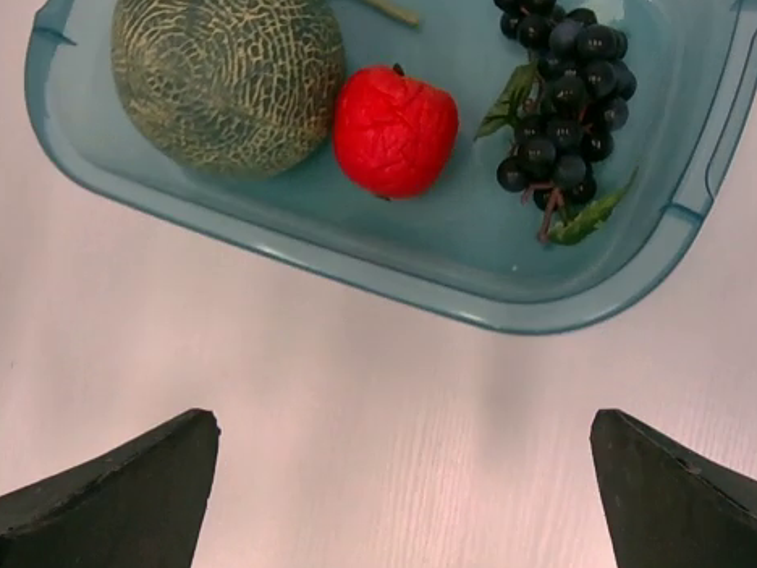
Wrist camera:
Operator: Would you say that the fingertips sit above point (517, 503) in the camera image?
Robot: yes
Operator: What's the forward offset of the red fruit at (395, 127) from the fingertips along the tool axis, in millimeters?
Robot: 201
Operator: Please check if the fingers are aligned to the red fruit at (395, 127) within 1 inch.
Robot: no
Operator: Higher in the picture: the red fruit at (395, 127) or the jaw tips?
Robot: the red fruit at (395, 127)
